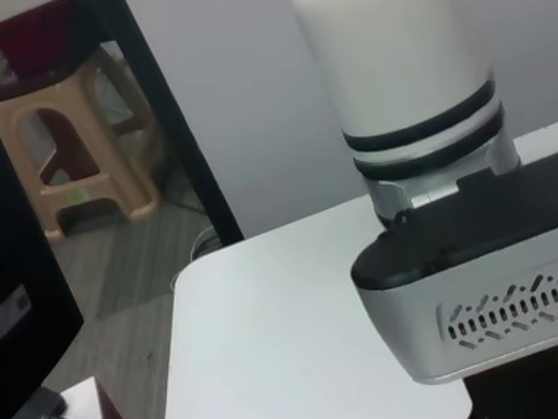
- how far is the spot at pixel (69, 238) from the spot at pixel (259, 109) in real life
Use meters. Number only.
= 1.877
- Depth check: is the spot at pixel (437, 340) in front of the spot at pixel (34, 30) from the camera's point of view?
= Yes.
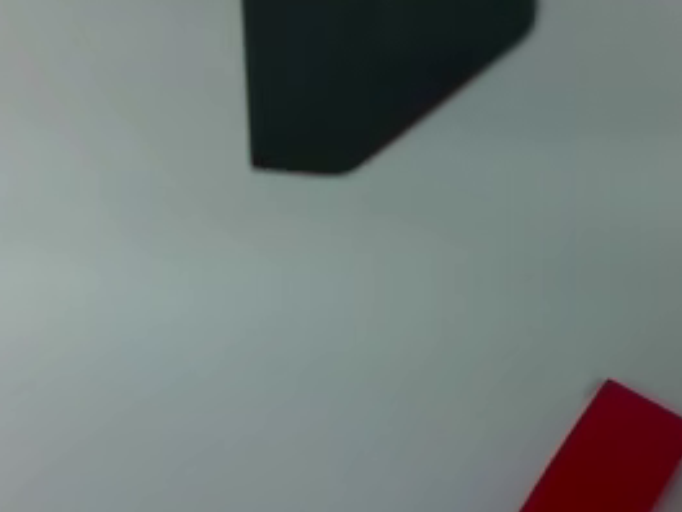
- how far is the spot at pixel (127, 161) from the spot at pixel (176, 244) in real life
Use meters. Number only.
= 0.020
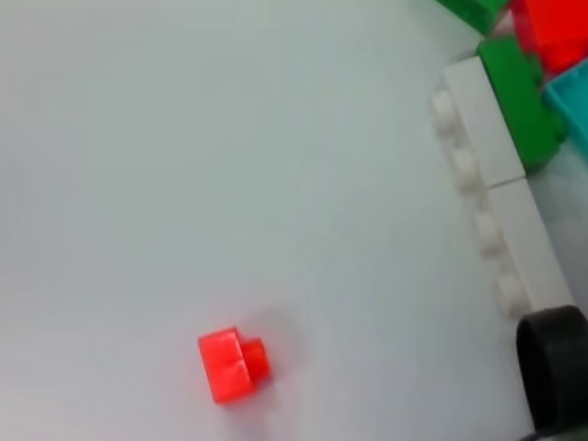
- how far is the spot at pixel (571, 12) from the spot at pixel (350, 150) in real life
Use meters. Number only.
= 0.063
